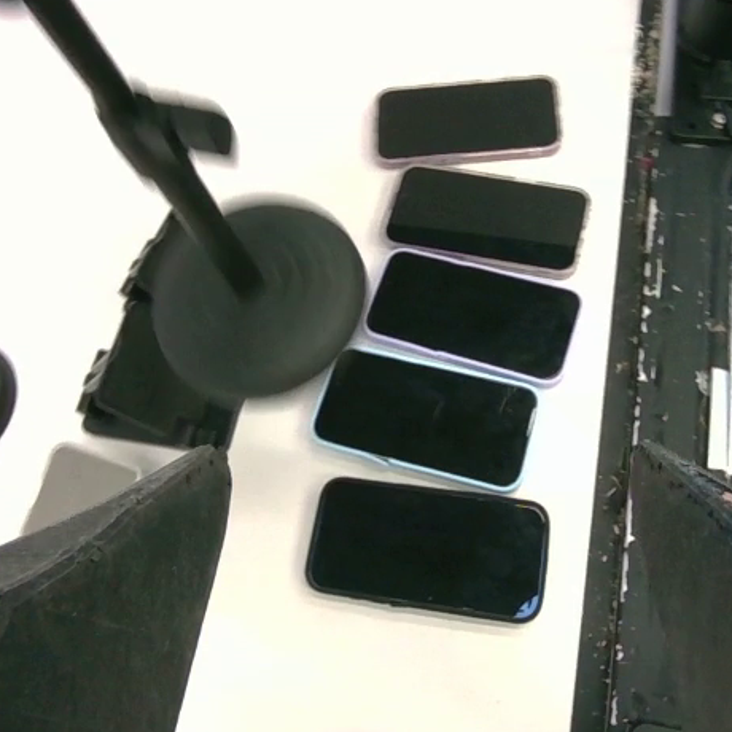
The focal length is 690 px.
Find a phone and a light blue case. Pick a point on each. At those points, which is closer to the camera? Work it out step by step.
Phone: pixel (436, 549), depth ≈ 43.4 cm
Light blue case: pixel (384, 354), depth ≈ 48.6 cm
Comparison: 43.4 < 48.6
Closer: phone
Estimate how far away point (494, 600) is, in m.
0.419
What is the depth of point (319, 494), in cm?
46.5
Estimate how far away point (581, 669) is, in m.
0.409
